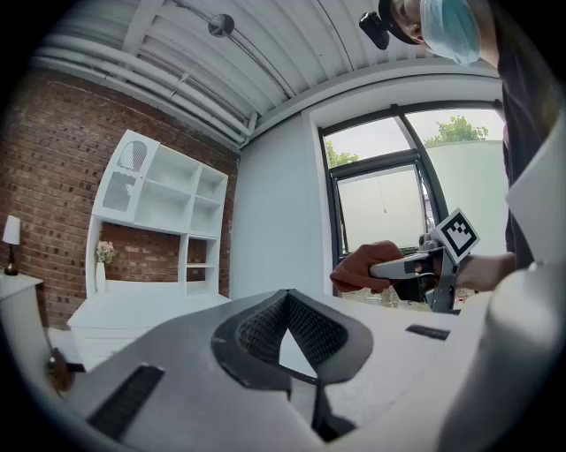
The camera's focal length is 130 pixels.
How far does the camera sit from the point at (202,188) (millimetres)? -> It's roughly 1307 millimetres from the lens.
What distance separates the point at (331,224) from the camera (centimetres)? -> Roughly 120.2 centimetres.
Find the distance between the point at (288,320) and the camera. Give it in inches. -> The camera is 3.8 inches from the point at (288,320).
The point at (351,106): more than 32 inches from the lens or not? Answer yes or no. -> Yes
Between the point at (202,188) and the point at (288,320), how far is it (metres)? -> Somewhere around 1.586 metres.
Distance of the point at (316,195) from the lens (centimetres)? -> Looks like 105.6 centimetres.
